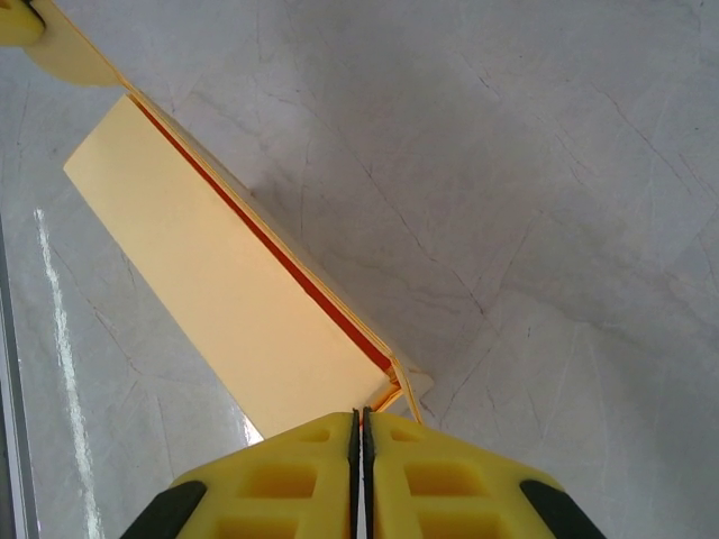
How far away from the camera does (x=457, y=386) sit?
21.2 centimetres

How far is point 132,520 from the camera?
23.9 centimetres

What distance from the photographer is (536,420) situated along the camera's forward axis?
200mm

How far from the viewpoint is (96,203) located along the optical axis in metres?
0.157

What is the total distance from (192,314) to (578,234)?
178 millimetres

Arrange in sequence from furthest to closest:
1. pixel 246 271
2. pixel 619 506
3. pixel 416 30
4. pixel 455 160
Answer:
pixel 416 30 > pixel 455 160 > pixel 619 506 > pixel 246 271

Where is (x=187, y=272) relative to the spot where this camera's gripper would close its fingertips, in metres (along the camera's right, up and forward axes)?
(-0.055, 0.035, 0.047)

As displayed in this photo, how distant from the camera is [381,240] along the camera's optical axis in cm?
23.7

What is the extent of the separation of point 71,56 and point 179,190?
61 millimetres

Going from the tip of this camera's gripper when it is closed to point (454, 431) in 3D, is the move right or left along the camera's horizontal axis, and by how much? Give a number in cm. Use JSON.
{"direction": "right", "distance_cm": 4.6}

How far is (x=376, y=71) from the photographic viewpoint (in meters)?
0.260

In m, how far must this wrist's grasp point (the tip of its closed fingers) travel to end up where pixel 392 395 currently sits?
0.026

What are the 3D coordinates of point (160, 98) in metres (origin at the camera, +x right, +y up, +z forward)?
(-0.132, 0.118, 0.299)

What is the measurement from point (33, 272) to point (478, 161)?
295 millimetres

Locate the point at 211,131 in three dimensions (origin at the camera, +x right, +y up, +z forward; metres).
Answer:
(-0.091, 0.089, 0.282)

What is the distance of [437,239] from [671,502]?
0.493 ft

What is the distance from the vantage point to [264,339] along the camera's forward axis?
5.07 inches

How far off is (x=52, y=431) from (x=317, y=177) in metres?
0.222

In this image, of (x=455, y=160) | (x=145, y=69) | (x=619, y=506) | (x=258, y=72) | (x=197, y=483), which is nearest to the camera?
(x=197, y=483)

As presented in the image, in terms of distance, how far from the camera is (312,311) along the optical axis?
0.126 m

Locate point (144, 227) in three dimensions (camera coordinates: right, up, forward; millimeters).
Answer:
(-71, 15, 148)

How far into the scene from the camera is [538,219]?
219mm

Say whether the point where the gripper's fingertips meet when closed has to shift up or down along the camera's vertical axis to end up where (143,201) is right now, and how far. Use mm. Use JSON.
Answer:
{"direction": "up", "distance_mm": 59}

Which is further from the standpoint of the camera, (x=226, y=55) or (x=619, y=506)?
(x=226, y=55)

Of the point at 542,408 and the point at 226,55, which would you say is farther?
the point at 226,55

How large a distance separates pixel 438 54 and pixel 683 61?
122 mm

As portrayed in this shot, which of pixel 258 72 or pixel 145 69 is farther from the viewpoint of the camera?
pixel 145 69
